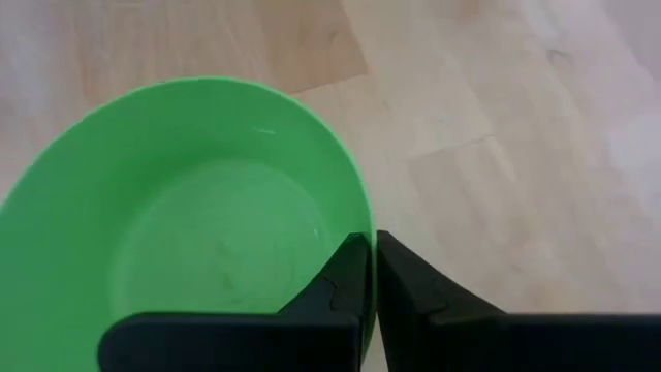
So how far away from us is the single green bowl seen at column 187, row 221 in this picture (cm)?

14.1 centimetres

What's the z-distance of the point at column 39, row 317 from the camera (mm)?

109 millimetres

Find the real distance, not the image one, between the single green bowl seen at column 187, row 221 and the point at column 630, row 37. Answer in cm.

32.3 centimetres

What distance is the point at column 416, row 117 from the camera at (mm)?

217 millimetres

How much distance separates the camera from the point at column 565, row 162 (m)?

0.213 metres

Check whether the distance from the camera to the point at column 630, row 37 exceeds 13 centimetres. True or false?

true

